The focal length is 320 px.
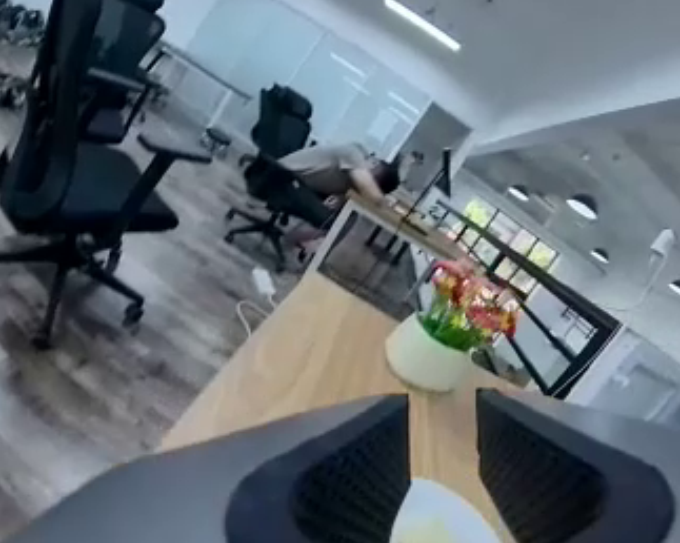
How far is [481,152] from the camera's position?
4.48m

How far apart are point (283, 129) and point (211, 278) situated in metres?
1.26

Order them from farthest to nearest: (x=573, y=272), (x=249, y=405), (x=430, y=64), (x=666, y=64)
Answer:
(x=573, y=272) > (x=430, y=64) > (x=666, y=64) > (x=249, y=405)

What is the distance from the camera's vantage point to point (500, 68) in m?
4.09

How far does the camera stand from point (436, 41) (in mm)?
4181

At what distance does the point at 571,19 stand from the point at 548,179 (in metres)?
3.39

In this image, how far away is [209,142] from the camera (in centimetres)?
373.5

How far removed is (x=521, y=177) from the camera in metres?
5.24

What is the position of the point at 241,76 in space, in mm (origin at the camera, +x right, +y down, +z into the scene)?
(-1742, -3041, 4723)

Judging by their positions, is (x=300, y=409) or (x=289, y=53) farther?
(x=289, y=53)

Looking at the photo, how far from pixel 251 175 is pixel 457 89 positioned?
160.70 inches

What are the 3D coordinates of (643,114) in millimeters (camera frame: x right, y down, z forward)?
(1685, -903, 1143)

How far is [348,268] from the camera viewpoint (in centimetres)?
295.1

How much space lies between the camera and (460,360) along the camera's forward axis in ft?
1.48

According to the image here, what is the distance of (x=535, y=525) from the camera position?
0.06 metres

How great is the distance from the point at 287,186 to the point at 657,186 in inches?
213.06

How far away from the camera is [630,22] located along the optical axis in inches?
61.30

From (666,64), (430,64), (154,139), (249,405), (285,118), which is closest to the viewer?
(249,405)

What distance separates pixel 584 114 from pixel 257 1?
5.25 metres

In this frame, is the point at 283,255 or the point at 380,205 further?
the point at 283,255

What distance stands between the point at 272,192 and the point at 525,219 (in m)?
5.13

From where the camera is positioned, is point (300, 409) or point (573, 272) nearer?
point (300, 409)

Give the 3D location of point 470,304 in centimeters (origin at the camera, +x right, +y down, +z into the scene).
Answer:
(16.6, 4.5, 38.7)
